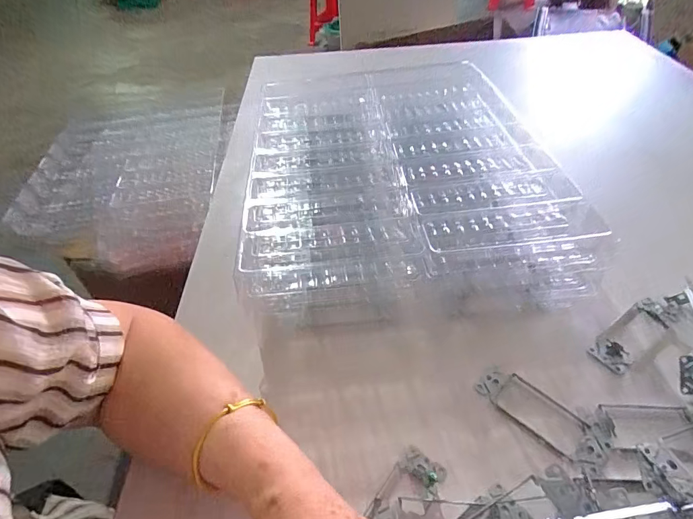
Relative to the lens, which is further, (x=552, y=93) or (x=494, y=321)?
(x=552, y=93)

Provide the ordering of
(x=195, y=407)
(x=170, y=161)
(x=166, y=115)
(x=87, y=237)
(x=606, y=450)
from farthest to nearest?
(x=166, y=115) → (x=170, y=161) → (x=87, y=237) → (x=606, y=450) → (x=195, y=407)

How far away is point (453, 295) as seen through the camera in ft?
1.327

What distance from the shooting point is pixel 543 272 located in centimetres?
40.4

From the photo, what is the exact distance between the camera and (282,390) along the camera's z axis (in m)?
0.374

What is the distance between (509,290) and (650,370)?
137 millimetres

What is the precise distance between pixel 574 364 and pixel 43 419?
425mm

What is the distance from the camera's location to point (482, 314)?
416 mm

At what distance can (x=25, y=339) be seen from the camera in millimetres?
235

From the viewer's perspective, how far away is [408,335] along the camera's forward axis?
40.9cm

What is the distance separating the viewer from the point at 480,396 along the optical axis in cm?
36.1

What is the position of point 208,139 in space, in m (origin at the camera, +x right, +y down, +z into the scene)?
(-0.284, -0.248, 0.833)

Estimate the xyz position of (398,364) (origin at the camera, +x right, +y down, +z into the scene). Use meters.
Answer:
(0.050, 0.101, 0.388)

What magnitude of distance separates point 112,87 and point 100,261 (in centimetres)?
191.7

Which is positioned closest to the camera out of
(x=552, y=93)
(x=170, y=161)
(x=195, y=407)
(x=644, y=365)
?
(x=195, y=407)

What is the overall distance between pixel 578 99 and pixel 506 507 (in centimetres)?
114.1

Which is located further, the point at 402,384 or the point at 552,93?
the point at 552,93

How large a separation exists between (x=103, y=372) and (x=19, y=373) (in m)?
0.065

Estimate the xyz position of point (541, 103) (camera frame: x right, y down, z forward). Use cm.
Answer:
(53.3, -42.6, 109.9)

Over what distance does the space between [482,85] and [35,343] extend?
0.590 metres

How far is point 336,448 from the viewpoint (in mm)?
331

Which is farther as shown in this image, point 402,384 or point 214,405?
point 402,384

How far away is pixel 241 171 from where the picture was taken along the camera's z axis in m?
0.651
